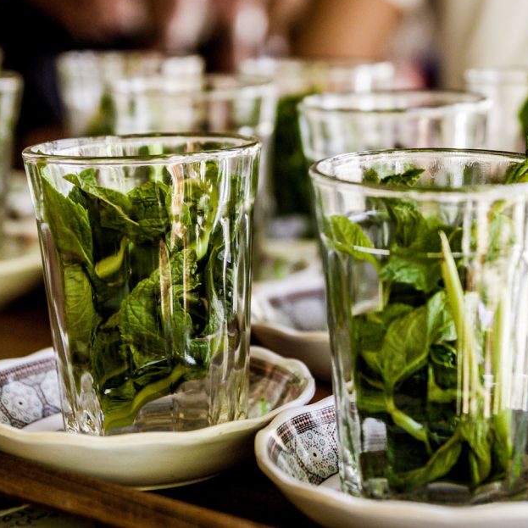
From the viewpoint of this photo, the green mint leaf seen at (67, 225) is 0.457 meters away.
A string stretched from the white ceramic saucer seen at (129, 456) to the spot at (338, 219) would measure 0.094 meters.
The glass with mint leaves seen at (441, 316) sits 0.405 meters from the camera.
